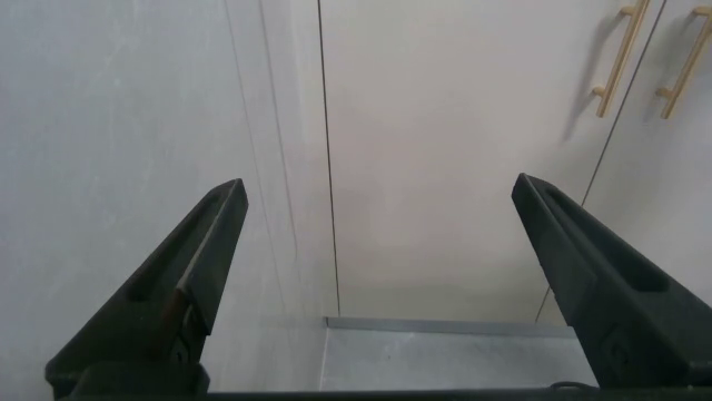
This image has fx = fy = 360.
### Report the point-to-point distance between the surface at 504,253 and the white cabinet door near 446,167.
21.1 centimeters

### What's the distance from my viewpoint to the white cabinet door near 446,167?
54.2 centimeters

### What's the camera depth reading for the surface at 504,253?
63.6 centimeters

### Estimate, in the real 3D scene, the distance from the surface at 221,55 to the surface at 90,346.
22.9 centimeters

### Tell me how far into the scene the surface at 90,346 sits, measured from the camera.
6.4 centimeters

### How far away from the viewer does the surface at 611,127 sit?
50.2 centimeters

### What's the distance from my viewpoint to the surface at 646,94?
47.5 centimeters

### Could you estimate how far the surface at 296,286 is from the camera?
50.0 centimeters

